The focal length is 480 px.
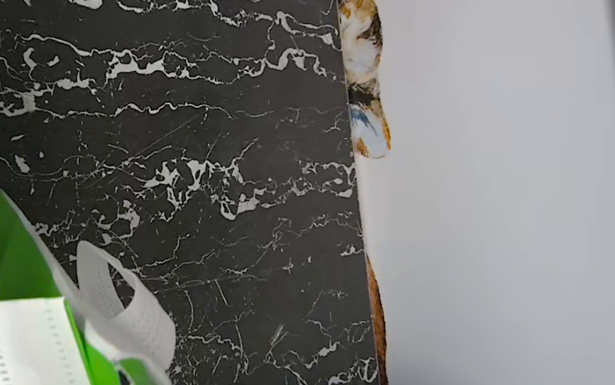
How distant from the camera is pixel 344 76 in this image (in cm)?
61.3

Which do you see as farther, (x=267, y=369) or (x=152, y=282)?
(x=267, y=369)

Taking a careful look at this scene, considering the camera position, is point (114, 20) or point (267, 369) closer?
point (114, 20)

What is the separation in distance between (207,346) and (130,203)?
0.15 metres

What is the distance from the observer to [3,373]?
0.12 meters

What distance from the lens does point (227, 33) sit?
0.48m

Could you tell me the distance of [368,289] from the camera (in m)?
0.62

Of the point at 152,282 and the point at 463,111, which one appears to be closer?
the point at 152,282

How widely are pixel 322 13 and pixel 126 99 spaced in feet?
0.96

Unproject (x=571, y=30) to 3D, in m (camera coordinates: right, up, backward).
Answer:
(0.222, 0.136, -0.505)

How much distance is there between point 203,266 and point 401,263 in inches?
10.78

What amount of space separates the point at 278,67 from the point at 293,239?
0.17m

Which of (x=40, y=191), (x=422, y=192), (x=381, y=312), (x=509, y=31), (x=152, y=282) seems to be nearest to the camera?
(x=40, y=191)

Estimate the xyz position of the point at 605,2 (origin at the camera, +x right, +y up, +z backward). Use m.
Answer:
(0.239, 0.152, -0.489)

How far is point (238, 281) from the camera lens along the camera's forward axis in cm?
47.1

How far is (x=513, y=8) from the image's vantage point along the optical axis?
1.745ft

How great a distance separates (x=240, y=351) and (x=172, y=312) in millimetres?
88

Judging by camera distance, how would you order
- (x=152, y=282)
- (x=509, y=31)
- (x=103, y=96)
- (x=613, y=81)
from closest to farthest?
(x=103, y=96), (x=152, y=282), (x=613, y=81), (x=509, y=31)

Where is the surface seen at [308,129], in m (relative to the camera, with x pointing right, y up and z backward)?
(-0.005, 0.066, -0.558)

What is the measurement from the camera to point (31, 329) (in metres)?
0.12

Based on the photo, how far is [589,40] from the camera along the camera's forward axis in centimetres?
49.8

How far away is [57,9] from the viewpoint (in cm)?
34.6

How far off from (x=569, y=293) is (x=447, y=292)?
0.364 ft
